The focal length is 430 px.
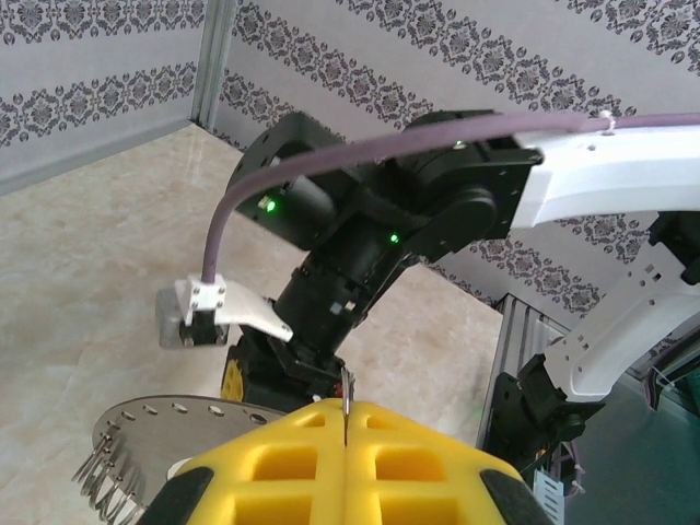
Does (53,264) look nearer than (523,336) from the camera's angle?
Yes

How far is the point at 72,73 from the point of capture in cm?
61.5

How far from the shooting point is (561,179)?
0.821ft

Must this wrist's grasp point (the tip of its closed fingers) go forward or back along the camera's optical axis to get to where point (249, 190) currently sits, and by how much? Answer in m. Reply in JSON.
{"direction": "forward", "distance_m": 0.136}

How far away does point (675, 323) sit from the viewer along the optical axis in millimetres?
392

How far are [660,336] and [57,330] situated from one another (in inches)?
24.39

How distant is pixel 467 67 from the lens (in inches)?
26.60

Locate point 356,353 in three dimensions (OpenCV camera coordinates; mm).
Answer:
(19, 122, 598)

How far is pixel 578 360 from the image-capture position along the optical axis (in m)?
0.459

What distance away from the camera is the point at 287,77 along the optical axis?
81.1cm

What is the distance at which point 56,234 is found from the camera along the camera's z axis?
0.555 metres

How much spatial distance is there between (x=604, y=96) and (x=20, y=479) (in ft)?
2.711

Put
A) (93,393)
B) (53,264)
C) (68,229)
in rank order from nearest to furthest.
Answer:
(93,393), (53,264), (68,229)

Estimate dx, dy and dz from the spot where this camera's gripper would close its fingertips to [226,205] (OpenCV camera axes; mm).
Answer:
(-65, -68, 144)

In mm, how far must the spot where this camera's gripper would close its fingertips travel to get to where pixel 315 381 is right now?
193

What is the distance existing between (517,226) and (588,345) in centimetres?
25.8

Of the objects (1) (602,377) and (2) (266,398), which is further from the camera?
(1) (602,377)

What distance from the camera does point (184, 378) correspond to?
482 millimetres

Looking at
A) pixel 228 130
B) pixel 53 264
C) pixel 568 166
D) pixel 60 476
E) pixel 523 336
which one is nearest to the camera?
pixel 568 166

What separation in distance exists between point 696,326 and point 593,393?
1.348 ft

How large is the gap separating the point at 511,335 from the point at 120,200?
0.674 metres

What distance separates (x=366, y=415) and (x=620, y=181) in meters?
0.256

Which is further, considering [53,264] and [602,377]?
[53,264]

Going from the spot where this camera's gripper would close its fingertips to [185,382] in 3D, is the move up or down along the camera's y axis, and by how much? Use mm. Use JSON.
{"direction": "down", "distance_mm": 96}

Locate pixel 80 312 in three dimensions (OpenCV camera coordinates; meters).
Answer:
(-0.302, 0.053, 0.492)

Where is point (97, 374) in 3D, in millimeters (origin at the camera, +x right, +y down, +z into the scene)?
(-259, 115, 451)

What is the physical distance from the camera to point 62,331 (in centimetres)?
46.9
